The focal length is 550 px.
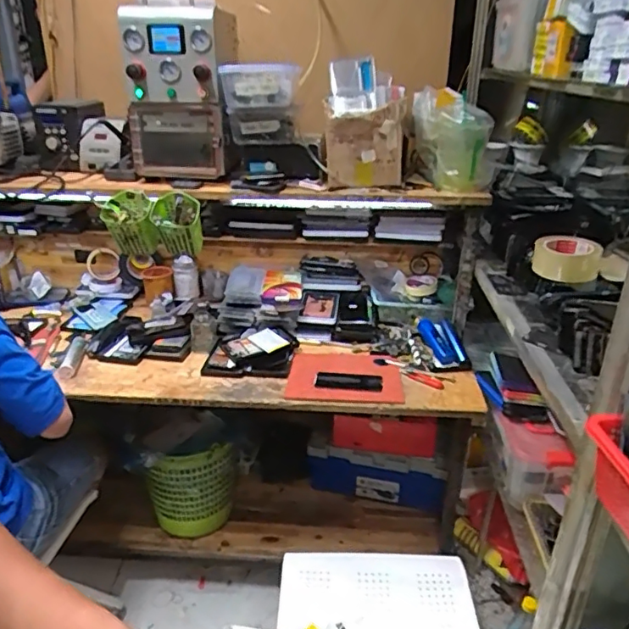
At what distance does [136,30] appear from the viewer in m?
1.066

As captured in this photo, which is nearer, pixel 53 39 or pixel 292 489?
pixel 53 39

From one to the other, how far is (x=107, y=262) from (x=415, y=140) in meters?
0.920

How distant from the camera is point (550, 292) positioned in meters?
1.000

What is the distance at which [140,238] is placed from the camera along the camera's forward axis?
119.9cm

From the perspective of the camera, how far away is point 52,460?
1228mm

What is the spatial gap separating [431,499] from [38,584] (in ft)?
4.575

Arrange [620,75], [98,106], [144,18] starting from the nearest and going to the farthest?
1. [620,75]
2. [144,18]
3. [98,106]

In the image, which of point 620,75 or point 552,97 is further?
point 552,97

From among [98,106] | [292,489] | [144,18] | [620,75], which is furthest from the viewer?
[292,489]

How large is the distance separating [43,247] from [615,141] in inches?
62.39

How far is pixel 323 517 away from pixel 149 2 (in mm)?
1383

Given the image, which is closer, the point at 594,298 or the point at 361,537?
the point at 594,298

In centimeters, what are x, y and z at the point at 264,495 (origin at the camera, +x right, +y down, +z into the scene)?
(-15.8, 56.5, 173.1)

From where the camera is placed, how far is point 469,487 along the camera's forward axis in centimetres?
157.3

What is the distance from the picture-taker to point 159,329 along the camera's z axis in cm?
136.7

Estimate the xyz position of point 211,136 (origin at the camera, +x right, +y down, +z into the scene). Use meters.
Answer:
(-0.220, -0.381, 1.184)

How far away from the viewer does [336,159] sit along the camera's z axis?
3.960 feet

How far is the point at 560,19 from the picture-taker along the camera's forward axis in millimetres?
927

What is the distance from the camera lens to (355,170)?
1209 millimetres

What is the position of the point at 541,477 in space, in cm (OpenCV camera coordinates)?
(44.3, 31.9, 108.2)

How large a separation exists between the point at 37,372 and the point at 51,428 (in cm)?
10.7

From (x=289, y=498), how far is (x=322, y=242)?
2.580 feet
